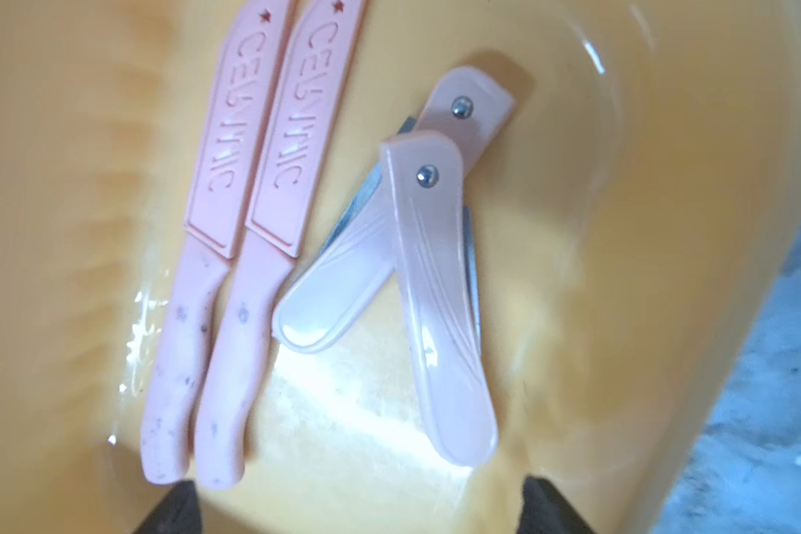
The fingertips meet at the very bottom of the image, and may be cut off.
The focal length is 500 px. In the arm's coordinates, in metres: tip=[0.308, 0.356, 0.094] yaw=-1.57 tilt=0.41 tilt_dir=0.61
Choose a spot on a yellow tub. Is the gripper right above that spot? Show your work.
Yellow tub: at (779, 10)
Where the gripper would land: (411, 380)
Gap right in the picture ≈ 0.063 m
Gap up in the picture ≈ 0.083 m
Picture right, in the arm's axes = (cos(yaw), sin(yaw)) = (cos(-1.57), sin(-1.57)) = (0.001, -1.000)
Picture up, in the arm's axes = (-sin(yaw), cos(yaw)) = (1.000, 0.001)
Move = gap right × picture right + gap up × picture up = 0.063 × (0.001, -1.000) + 0.083 × (1.000, 0.001) = (0.083, -0.063) m
New position = tip + move = (0.308, 0.356) + (0.083, -0.063) = (0.391, 0.293) m
Distance to move = √(0.083² + (-0.063)²) = 0.104 m
Lined up (within 0.02 m)? 0.104 ≥ 0.02, so no
